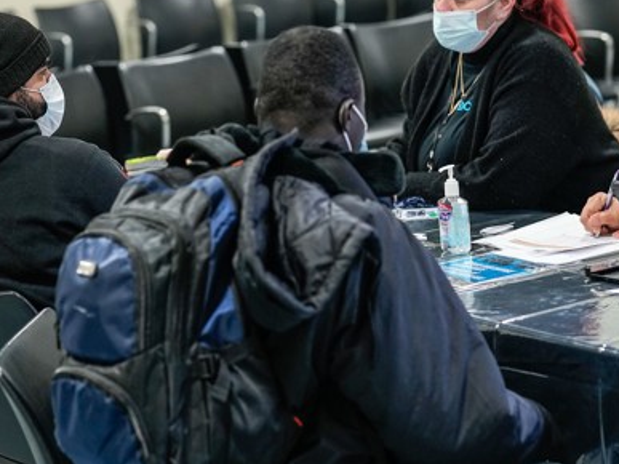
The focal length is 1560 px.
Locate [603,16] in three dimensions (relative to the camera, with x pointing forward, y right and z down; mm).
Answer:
(6847, 1279, -936)

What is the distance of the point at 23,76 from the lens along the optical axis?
106 inches

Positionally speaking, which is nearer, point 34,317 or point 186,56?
point 34,317

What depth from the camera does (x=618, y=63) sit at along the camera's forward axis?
6850mm

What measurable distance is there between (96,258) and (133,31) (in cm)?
681

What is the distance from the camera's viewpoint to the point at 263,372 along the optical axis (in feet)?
6.20

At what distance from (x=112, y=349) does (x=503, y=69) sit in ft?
5.46

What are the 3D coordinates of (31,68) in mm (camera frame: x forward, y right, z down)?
(2705, -486, -286)

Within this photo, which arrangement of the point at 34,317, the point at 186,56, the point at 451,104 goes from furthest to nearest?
the point at 186,56 → the point at 451,104 → the point at 34,317

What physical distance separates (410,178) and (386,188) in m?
1.24

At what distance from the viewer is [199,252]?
1.85 m

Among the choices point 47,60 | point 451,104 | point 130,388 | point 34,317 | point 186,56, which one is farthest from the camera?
point 186,56

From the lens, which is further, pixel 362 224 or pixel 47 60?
pixel 47 60

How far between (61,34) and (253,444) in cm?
600

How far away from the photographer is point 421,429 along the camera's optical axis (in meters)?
1.91

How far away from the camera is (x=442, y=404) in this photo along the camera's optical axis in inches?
75.8

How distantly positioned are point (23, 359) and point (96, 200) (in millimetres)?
458

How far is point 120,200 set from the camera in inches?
78.3

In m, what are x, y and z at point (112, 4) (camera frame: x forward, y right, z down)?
(8.41, -1.07, -1.24)

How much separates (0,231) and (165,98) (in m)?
3.44

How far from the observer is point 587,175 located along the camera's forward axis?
329 cm

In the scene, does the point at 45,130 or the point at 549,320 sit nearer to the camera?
the point at 549,320

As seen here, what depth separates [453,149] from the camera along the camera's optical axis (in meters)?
3.43
